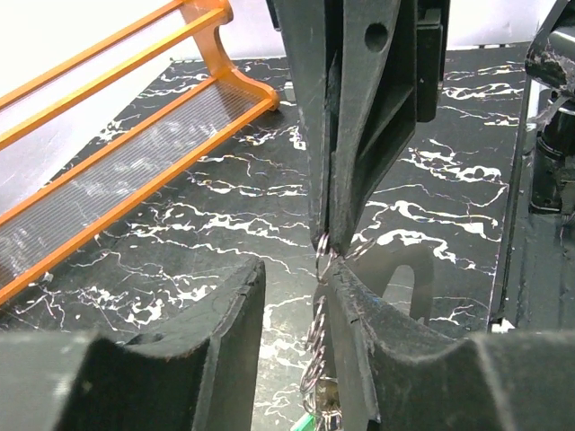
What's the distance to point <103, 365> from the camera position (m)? 0.035 metres.
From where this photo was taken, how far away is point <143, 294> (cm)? 44.0 centimetres.
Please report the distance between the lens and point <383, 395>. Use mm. 53 millimetres.
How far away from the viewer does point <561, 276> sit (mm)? 321 millimetres.
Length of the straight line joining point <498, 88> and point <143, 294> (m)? 0.516 metres.
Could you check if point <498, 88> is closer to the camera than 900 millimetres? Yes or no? Yes.
